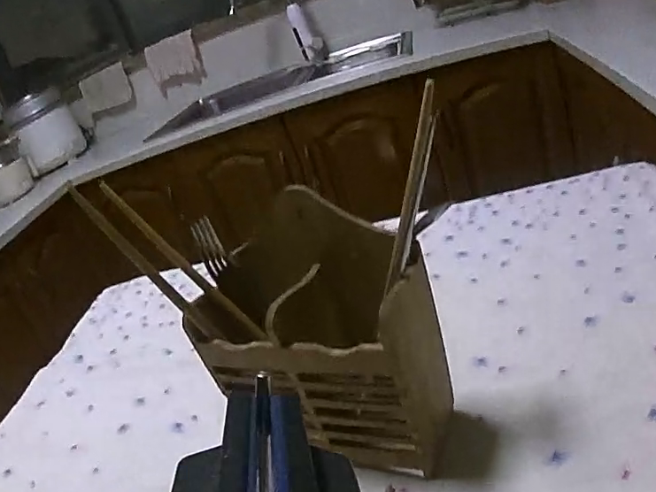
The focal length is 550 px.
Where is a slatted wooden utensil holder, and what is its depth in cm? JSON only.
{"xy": [359, 351], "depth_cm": 28.6}
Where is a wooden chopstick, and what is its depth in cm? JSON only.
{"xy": [192, 315], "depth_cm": 35.0}
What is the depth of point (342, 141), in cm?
134.4
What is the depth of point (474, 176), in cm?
129.1
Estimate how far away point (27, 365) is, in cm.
134.0
